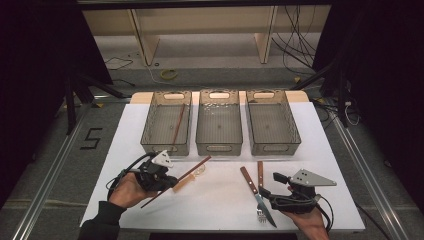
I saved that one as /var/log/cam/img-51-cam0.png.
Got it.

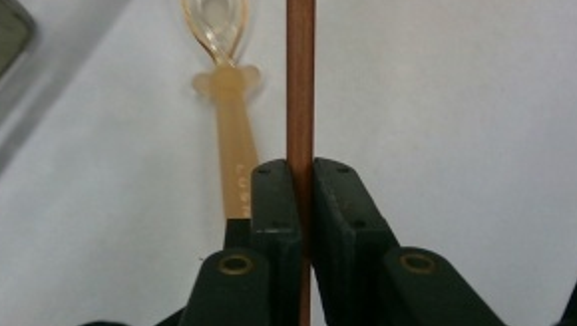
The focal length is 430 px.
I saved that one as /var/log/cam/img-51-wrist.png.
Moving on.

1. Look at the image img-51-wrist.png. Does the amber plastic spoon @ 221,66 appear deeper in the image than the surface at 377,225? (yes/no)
Yes.
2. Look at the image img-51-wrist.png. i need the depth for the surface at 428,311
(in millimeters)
Around 61mm.
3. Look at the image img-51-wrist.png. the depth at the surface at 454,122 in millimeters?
Around 187mm.
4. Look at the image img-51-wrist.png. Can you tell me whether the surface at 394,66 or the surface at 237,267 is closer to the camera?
The surface at 237,267.
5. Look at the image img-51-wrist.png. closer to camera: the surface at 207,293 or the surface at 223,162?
The surface at 207,293.
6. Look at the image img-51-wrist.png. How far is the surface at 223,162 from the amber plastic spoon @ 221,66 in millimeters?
Around 42mm.
